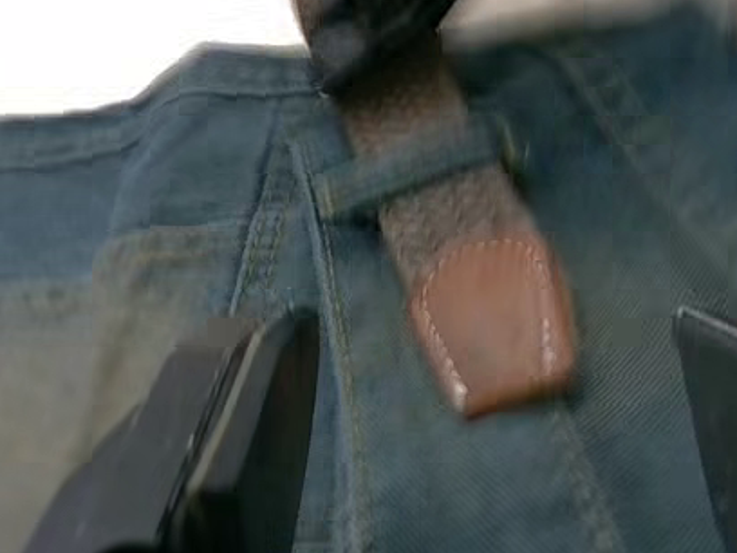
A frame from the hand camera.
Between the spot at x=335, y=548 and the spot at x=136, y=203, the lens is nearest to the spot at x=335, y=548.
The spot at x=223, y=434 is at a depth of 6.5 centimetres.
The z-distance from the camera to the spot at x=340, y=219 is 16.4 centimetres.
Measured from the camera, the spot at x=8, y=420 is 17.8 centimetres away.
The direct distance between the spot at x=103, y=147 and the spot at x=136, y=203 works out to 4.6 centimetres.
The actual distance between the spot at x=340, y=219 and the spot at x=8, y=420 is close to 9.4 centimetres.
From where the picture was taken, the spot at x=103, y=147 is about 24.3 centimetres away.
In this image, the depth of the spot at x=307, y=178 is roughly 18.5 centimetres.
